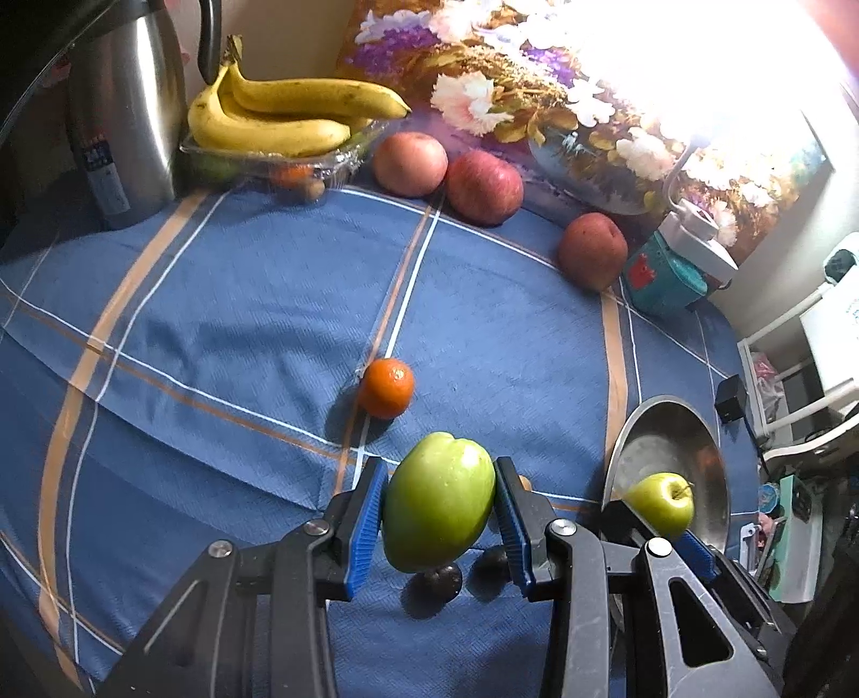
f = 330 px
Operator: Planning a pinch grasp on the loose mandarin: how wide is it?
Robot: 3.1 centimeters
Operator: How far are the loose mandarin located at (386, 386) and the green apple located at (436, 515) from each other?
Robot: 9.7 centimeters
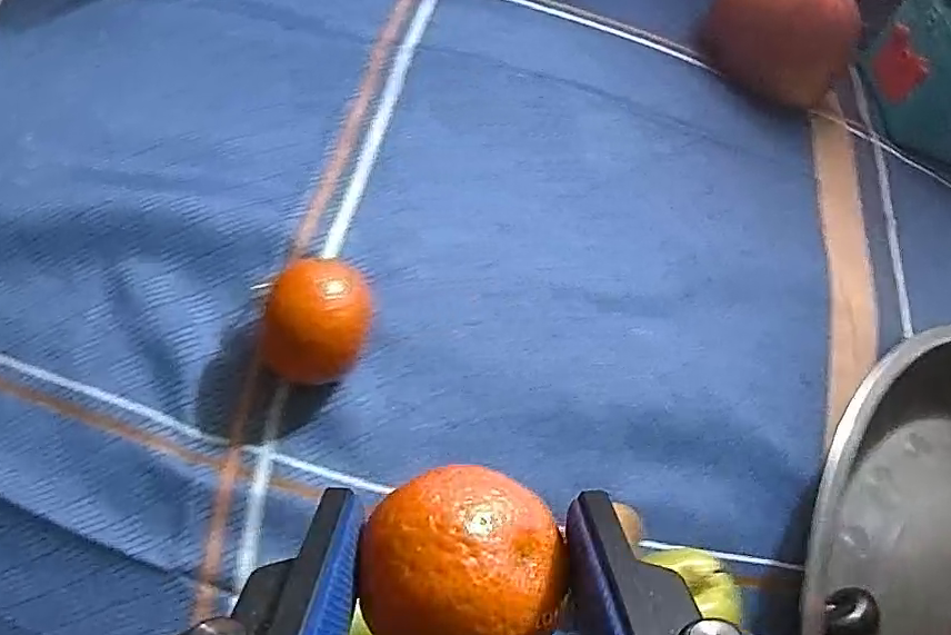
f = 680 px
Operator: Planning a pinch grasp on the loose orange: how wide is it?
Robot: 3.0 centimeters
